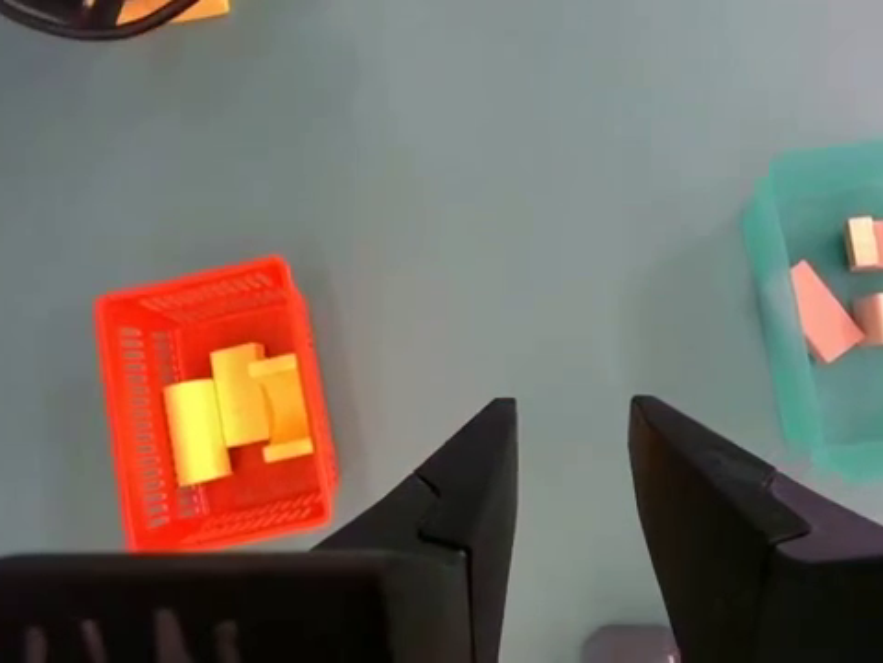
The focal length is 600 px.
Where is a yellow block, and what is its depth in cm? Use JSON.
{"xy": [192, 402], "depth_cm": 35.4}
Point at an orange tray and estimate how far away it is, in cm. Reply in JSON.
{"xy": [225, 306], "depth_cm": 37.4}
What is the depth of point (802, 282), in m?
0.376
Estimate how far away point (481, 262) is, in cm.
39.6
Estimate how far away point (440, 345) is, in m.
0.389
